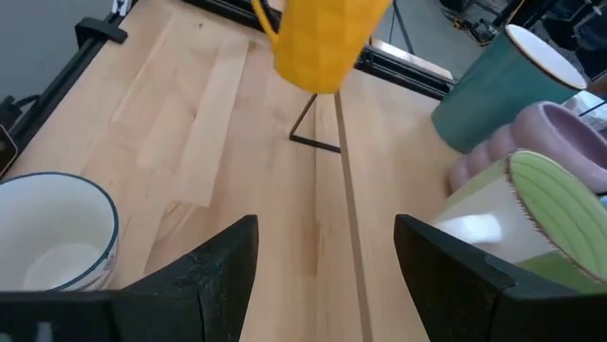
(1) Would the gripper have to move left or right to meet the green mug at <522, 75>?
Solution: right
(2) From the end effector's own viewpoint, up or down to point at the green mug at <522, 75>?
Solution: up
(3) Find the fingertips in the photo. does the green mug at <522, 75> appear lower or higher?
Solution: higher
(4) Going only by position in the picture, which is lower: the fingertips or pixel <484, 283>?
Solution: pixel <484, 283>
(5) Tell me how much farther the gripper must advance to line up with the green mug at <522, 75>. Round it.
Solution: 21cm
